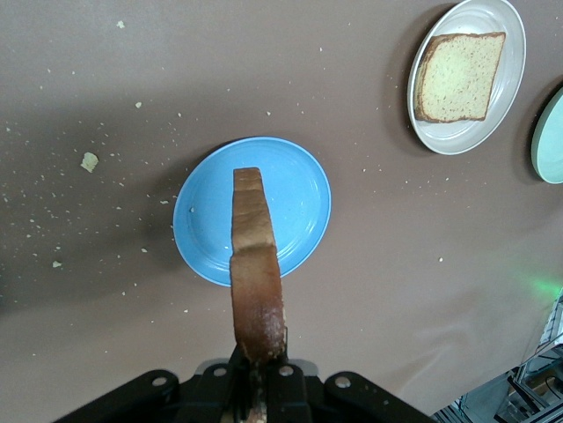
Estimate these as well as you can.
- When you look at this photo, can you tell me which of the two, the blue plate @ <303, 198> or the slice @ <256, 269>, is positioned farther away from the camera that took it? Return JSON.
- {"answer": "blue plate"}
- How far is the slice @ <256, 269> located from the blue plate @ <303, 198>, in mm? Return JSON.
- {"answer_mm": 328}
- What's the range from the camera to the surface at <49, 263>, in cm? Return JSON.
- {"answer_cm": 36.3}
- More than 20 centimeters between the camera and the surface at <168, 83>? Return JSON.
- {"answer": true}
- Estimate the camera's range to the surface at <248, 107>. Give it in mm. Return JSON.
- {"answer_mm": 377}
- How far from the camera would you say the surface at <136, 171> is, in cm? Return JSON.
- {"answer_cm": 35.9}
